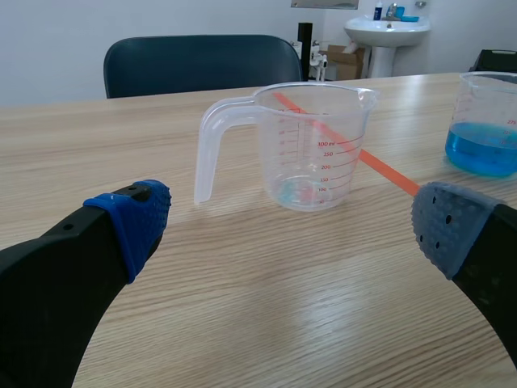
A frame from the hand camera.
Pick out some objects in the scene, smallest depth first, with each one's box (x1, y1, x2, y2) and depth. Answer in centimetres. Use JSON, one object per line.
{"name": "clear plastic measuring cup", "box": [195, 82, 378, 211], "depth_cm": 22.1}
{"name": "clear plastic measuring cup", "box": [445, 72, 517, 176], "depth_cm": 30.3}
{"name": "dark green chair", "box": [104, 36, 302, 98], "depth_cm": 66.3}
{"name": "white pedestal sink", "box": [345, 15, 431, 78], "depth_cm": 198.7}
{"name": "cardboard box", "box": [321, 44, 364, 81], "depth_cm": 222.5}

